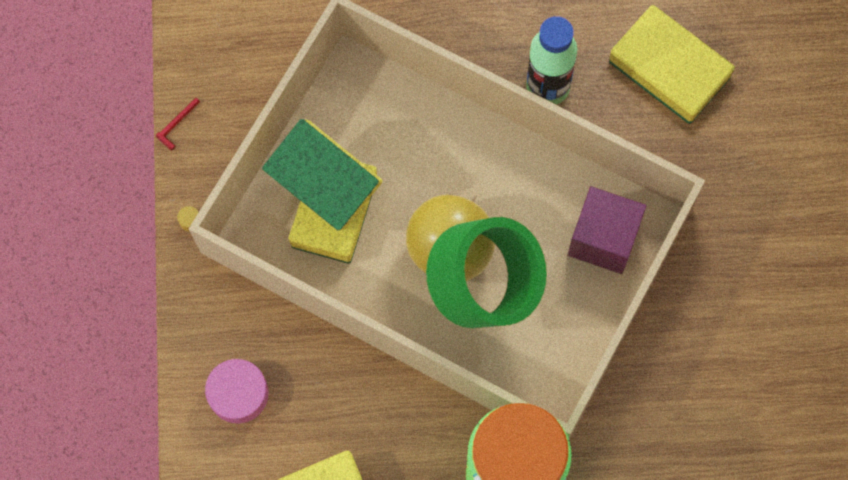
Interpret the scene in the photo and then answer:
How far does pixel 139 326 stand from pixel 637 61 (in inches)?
44.53

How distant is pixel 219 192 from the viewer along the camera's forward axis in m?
1.450

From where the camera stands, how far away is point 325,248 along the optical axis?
58.26 inches

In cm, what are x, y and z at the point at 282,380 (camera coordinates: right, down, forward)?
(-12.8, 12.7, 147.6)

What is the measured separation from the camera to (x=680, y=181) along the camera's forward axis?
146.1cm

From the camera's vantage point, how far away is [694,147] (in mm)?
1536

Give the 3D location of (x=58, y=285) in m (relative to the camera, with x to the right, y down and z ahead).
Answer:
(-0.550, 0.068, 2.449)

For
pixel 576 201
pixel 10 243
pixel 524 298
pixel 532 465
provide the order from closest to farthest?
pixel 532 465 → pixel 524 298 → pixel 576 201 → pixel 10 243

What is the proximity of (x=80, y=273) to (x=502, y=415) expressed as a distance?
128.3cm

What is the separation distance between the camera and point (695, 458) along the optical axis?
1.450m

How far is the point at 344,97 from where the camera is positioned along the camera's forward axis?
5.094 ft

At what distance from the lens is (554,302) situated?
1.491 m

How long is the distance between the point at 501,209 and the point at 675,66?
0.700ft

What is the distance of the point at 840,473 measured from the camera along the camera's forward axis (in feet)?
4.738

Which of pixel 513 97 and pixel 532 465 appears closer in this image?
pixel 532 465

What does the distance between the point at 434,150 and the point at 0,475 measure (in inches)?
44.24

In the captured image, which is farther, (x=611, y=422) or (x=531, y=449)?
(x=611, y=422)
